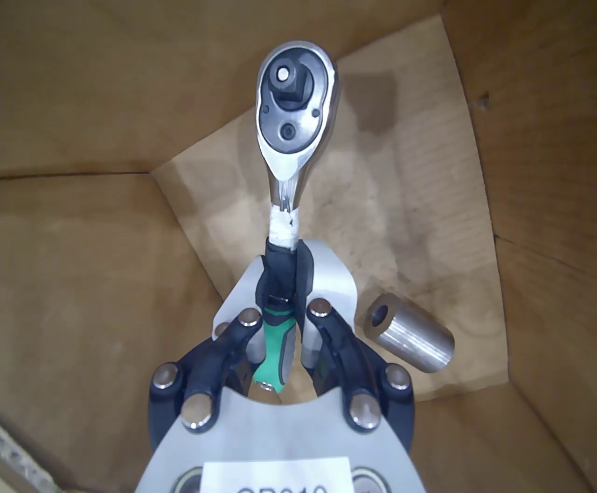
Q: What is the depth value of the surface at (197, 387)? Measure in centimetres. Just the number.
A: 7
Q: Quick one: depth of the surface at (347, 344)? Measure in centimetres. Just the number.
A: 8
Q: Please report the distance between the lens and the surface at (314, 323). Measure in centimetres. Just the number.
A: 9
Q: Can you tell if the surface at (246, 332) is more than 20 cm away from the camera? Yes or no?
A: No.
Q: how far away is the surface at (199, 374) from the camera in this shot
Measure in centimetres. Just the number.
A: 7
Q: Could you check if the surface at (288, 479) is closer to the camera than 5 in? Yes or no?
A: Yes.
